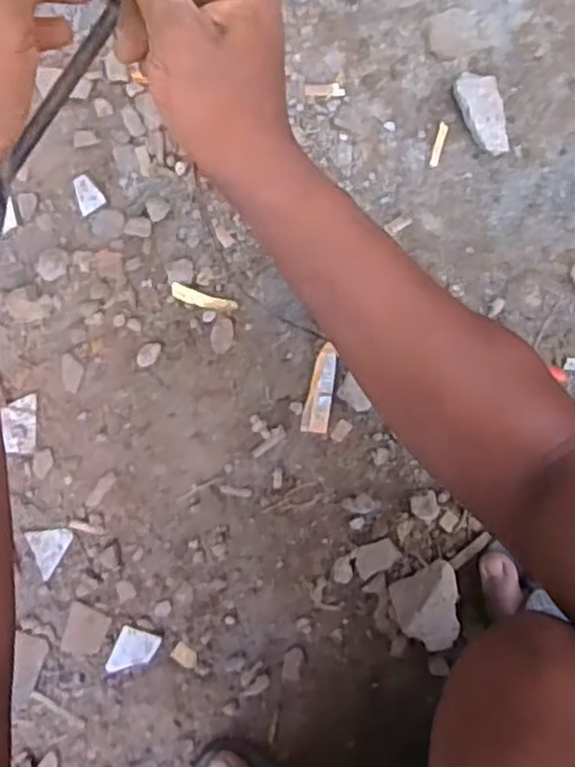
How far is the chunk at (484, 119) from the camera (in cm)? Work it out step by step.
Edge pixels: (470, 72), (496, 156)
Actual size ≈ 7.7 cm
Size in the image = √((496 − 470)² + (156 − 72)²) = 88 px
Focal length ≈ 720 px
Depth = focal length × actual size ÷ size in the image = 720 × 7.7 ÷ 88 = 63.0 cm
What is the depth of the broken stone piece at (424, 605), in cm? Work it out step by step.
Edge pixels: (437, 560), (437, 652)
Actual size ≈ 8.3 cm
Size in the image = 652 − 560 = 92 px
Depth = focal length × actual size ÷ size in the image = 720 × 8.3 ÷ 92 = 65.0 cm
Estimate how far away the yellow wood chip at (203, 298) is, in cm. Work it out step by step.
Edge pixels: (170, 288), (236, 309)
Actual size ≈ 6.3 cm
Size in the image = √((236 − 170)² + (309 − 288)²) = 69 px
Depth = focal length × actual size ÷ size in the image = 720 × 6.3 ÷ 69 = 65.7 cm
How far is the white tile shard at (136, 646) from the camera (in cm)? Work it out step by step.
Edge pixels: (130, 626), (109, 674)
Actual size ≈ 4.9 cm
Size in the image = √((130 − 109)² + (674 − 626)²) = 52 px
Depth = focal length × actual size ÷ size in the image = 720 × 4.9 ÷ 52 = 67.8 cm
